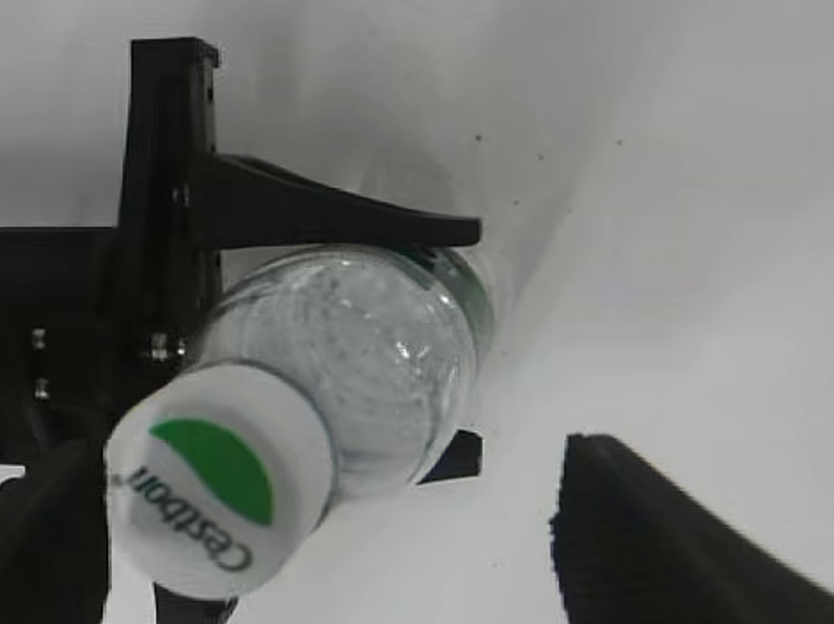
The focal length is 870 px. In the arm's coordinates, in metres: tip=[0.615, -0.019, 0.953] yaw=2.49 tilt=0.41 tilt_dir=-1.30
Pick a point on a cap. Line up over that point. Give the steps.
Cap: pixel (215, 481)
Where the gripper would land: (390, 436)
Gap right in the picture ≈ -0.014 m
Gap up in the picture ≈ 0.005 m, after correcting for the viewing angle (in raw pixels, the point is below the landing spot)
Picture right, in the arm's axes = (cos(yaw), sin(yaw)) = (cos(2.49), sin(2.49)) = (-0.795, 0.606)
Picture up, in the arm's axes = (-sin(yaw), cos(yaw)) = (-0.606, -0.795)
Move = gap right × picture right + gap up × picture up = -0.014 × (-0.795, 0.606) + 0.005 × (-0.606, -0.795) = (0.008, -0.012) m
Goal = tip + move = (0.615, -0.019) + (0.008, -0.012) = (0.623, -0.031) m
Distance to move = √(0.008² + (-0.012)²) = 0.014 m
Lined up before moving (within 0.02 m)? 0.014 < 0.02, so yes
